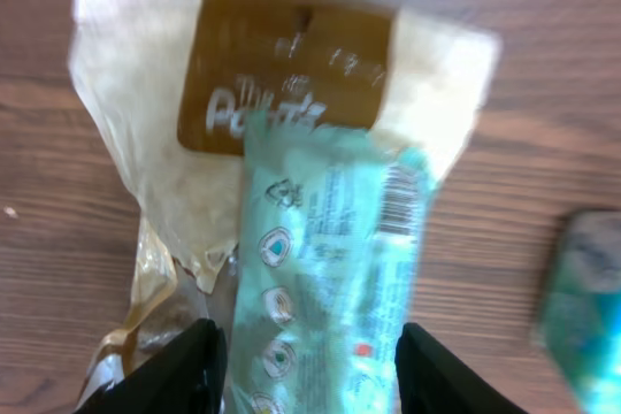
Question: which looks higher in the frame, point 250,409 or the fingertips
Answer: In the frame, the fingertips appear higher than point 250,409.

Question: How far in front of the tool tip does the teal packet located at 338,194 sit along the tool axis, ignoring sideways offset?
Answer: 4 cm forward.

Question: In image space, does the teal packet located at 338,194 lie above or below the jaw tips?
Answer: In the picture, the teal packet located at 338,194 is above the jaw tips.

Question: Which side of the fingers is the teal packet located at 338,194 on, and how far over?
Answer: Something like 1 cm to the right.

